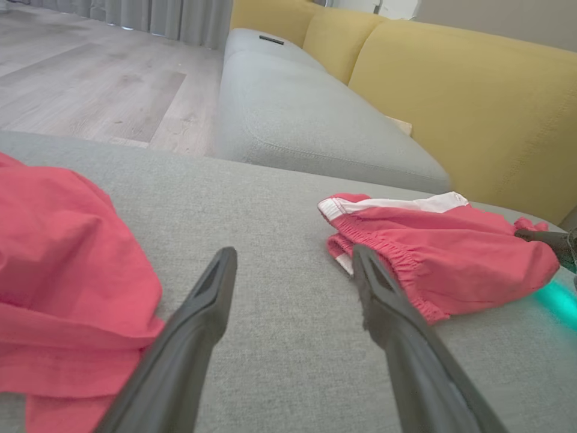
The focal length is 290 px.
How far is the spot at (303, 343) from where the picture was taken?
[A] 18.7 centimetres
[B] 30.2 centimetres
[A]
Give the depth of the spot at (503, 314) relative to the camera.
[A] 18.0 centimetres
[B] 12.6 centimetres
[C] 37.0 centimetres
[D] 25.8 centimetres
[D]
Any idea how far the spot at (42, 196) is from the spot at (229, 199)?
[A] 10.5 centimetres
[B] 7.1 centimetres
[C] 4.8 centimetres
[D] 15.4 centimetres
[D]
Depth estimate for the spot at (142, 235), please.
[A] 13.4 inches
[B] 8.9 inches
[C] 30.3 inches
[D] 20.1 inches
[B]
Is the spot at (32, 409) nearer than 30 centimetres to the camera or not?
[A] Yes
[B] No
[A]
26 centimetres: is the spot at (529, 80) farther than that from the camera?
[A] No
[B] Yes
[B]
